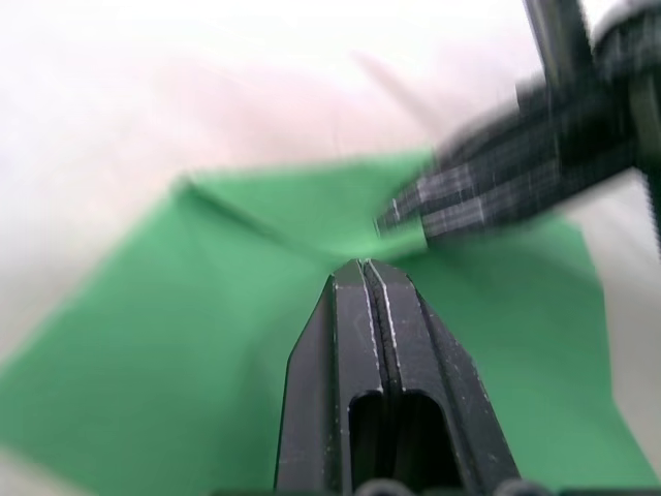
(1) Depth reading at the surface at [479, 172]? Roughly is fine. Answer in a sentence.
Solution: The depth is 113 mm.
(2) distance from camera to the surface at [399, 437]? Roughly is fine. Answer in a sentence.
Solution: It's roughly 61 mm from the lens.
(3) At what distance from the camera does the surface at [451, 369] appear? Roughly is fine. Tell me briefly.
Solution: Roughly 62 mm.
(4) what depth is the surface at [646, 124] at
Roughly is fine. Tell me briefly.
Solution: 102 mm from the camera.
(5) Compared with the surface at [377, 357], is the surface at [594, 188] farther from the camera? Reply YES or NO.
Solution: YES
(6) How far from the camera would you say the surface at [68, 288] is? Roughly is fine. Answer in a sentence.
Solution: It's roughly 88 mm from the lens.
